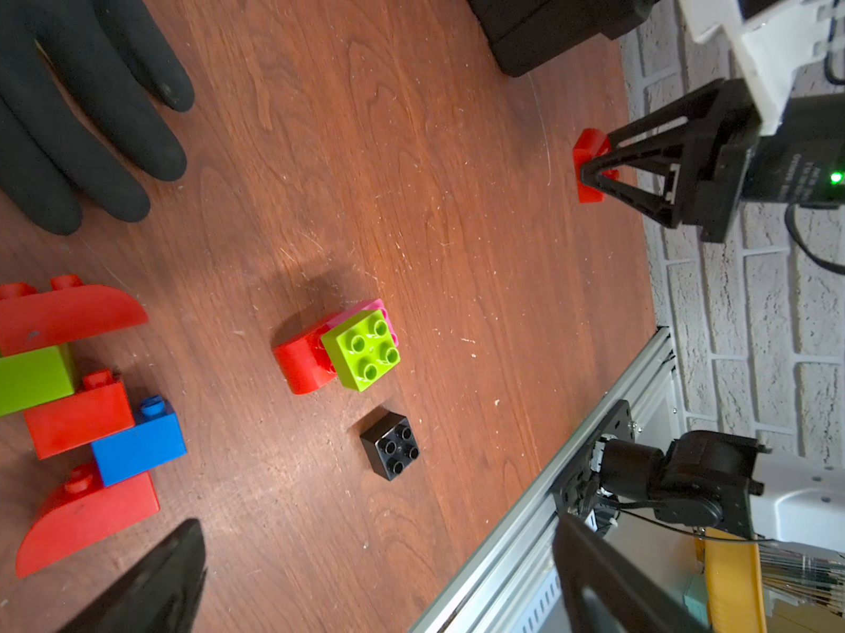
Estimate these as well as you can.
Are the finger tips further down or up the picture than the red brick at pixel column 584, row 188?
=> Down.
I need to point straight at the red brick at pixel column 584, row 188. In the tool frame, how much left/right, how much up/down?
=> 19.4 cm to the right and 4.3 cm up.
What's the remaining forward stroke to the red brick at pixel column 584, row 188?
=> Around 29.7 cm.
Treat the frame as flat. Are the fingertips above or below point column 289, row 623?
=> Above.
